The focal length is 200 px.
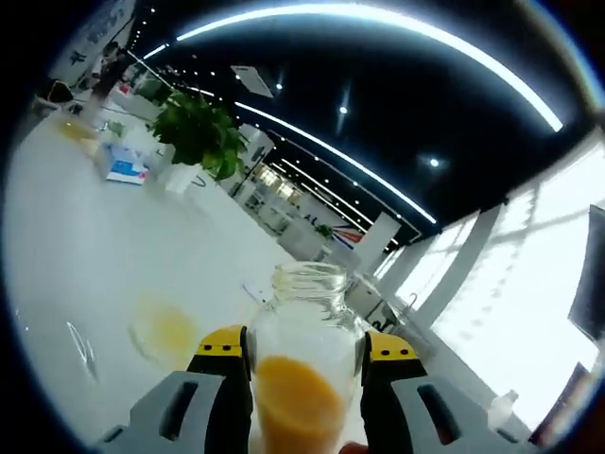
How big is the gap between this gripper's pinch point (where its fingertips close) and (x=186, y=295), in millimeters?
238

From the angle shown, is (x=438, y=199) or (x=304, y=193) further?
(x=304, y=193)

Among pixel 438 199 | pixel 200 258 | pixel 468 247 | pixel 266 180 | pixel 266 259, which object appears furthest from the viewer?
pixel 266 180

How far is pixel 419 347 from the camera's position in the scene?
1324mm

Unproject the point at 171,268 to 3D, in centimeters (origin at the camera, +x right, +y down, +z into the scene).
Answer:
(-23.3, 5.6, 27.1)

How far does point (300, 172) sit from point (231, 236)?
476.0 cm

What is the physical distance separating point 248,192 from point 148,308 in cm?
467.8

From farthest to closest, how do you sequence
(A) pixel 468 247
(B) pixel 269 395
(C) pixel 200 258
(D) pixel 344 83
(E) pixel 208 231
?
(D) pixel 344 83, (A) pixel 468 247, (E) pixel 208 231, (C) pixel 200 258, (B) pixel 269 395

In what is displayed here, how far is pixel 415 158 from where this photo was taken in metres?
2.769

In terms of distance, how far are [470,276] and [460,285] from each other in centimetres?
13.7

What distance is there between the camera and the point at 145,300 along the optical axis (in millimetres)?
175

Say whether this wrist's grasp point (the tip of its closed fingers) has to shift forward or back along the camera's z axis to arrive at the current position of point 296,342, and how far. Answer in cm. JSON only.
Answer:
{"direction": "back", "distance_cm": 4.7}

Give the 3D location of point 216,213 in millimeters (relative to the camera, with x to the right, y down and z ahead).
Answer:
(-374, -83, 718)

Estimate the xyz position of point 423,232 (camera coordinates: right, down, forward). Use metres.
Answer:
(2.893, -0.058, 4.623)

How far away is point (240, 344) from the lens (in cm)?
8.0

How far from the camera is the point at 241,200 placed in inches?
177.57

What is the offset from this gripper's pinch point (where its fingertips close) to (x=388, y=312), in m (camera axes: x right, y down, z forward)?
(0.790, 0.758, 1.743)

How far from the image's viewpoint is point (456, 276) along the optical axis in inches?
71.13

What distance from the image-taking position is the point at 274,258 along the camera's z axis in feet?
2.609

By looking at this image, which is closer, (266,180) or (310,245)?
(310,245)

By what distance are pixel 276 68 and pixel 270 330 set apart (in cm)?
400.5

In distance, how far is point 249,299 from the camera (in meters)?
0.385

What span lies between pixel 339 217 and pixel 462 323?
414.1cm

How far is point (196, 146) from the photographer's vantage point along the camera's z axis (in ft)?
1.455

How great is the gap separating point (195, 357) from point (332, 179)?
5363 millimetres

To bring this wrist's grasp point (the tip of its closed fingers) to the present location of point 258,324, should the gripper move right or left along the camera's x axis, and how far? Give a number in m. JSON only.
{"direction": "left", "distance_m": 0.038}

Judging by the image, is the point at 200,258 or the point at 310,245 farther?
the point at 310,245
